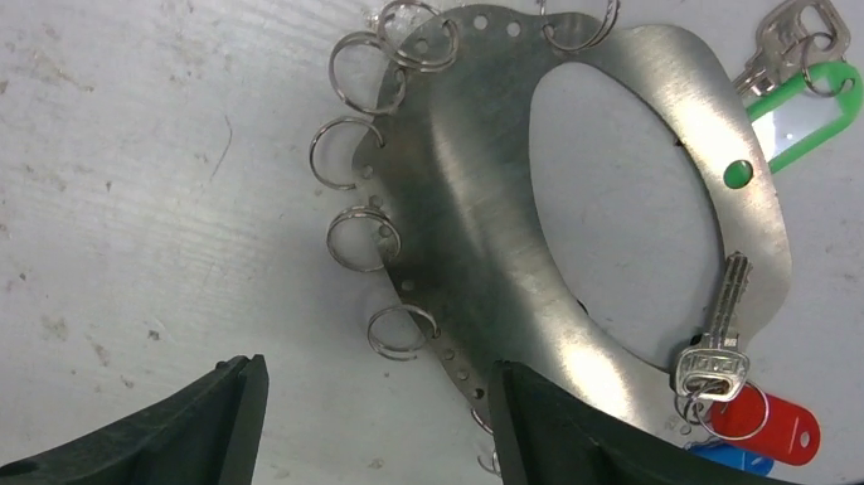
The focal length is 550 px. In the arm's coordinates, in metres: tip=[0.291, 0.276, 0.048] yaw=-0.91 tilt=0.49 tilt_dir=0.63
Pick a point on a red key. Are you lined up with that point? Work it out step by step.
Red key: pixel (785, 441)
Going straight down, the gripper lands at: (374, 307)
Error right in the picture ≈ 0.156 m
Error up in the picture ≈ -0.055 m
Picture right, in the arm's axes = (cos(yaw), sin(yaw)) = (cos(-0.91), sin(-0.91)) = (0.614, -0.790)
Picture up, in the arm's axes = (-sin(yaw), cos(yaw)) = (0.790, 0.614)
Move = error right × picture right + error up × picture up = 0.156 × (0.614, -0.790) + (-0.055) × (0.790, 0.614) = (0.052, -0.157) m
Goal = tip + move = (0.291, 0.276) + (0.052, -0.157) = (0.343, 0.119) m
Length of the move = √(0.052² + (-0.157)²) = 0.165 m
Lined up (within 0.02 m)? 0.165 ≥ 0.02, so no
